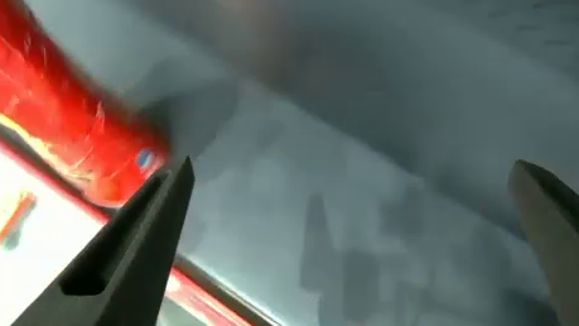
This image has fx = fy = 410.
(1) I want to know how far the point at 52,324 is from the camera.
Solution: 7.2 centimetres
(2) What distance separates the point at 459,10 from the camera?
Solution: 37.1 centimetres
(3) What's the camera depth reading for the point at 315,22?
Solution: 37.7 centimetres
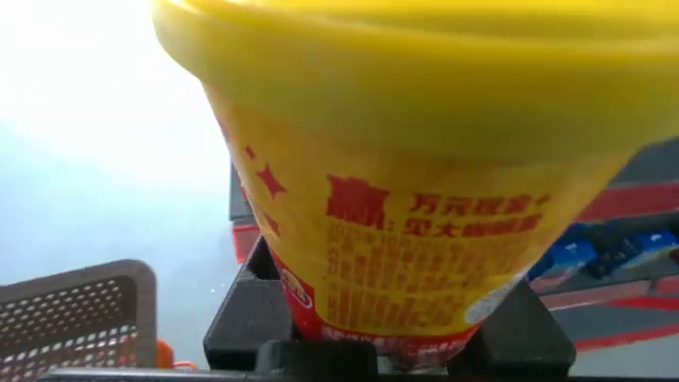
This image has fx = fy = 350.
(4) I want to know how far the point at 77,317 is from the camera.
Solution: 37.2 centimetres
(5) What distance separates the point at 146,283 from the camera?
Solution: 35.6 centimetres
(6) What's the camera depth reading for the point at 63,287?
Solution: 34.9 centimetres
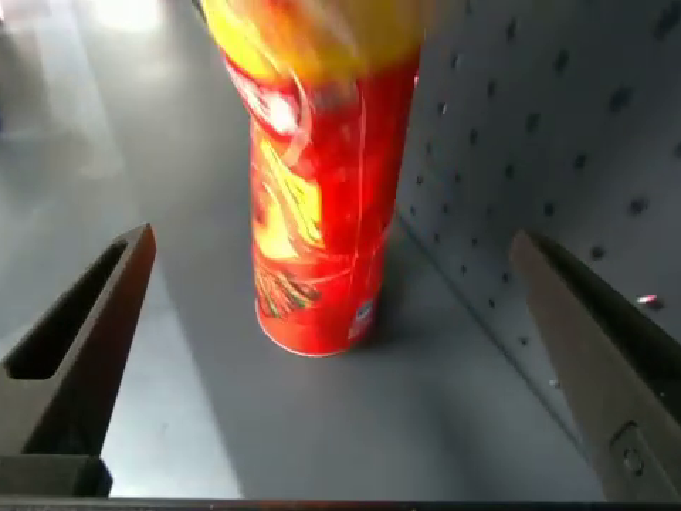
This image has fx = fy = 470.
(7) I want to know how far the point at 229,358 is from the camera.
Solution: 27.0 centimetres
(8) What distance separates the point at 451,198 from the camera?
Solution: 25.9 centimetres
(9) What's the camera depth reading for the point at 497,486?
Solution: 24.6 centimetres
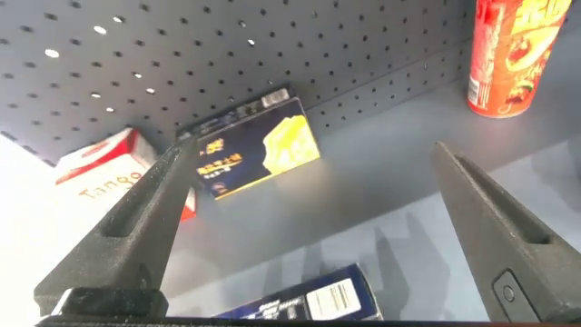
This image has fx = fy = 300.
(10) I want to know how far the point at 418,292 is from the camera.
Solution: 27.6 centimetres
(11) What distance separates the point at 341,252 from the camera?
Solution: 32.2 centimetres
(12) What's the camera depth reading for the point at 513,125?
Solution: 35.7 centimetres
